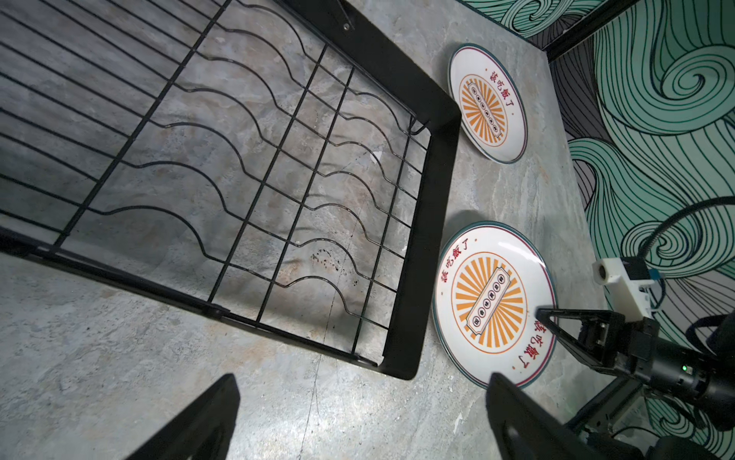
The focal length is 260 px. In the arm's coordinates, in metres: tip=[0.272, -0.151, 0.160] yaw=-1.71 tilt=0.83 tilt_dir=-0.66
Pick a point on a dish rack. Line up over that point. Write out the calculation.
Dish rack: pixel (228, 144)
Spot straight below the gripper: (275, 336)
Error right in the picture ≈ -0.053 m
Error up in the picture ≈ 0.153 m
Picture right, in the arm's axes = (cos(yaw), sin(yaw)) = (cos(-1.71), sin(-1.71)) = (-0.139, -0.990)
Picture up, in the arm's axes = (-sin(yaw), cos(yaw)) = (0.990, -0.139)
Move = error right * picture right + error up * picture up = -0.053 * (-0.139, -0.990) + 0.153 * (0.990, -0.139) = (0.159, 0.031) m
Goal = tip + move = (0.272, -0.151) + (0.159, 0.031) = (0.431, -0.120) m
Length of the move = sqrt(0.159^2 + 0.031^2) = 0.162 m
Already lined up (within 0.02 m)? 0.162 >= 0.02, so no
